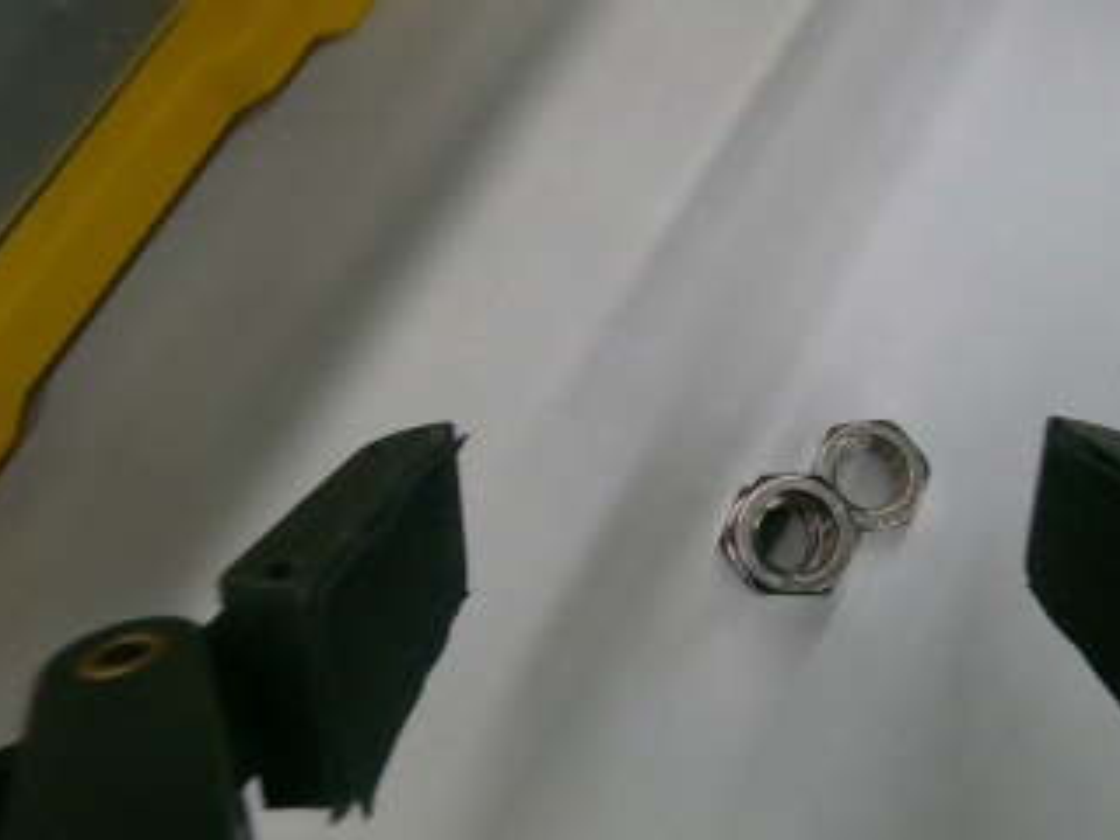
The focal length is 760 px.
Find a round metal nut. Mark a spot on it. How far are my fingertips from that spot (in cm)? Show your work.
Where the fingertips would meet: at (734, 470), depth ~ 11.4 cm
Round metal nut: at (796, 495), depth ~ 13.9 cm
Ahead = object depth - fingertip depth = 13.9 - 11.4 = 2.5 cm
Right of the fingertips ~ 1.3 cm
Down from the fingertips ~ 0.6 cm
Distance = sqrt(ahead**2 + right**2 + down**2) = sqrt(2.5**2 + 1.3**2 + 0.6**2) = 2.9 cm
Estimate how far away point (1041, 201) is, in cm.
16.5
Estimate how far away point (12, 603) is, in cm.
15.9
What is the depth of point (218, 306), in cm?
17.0
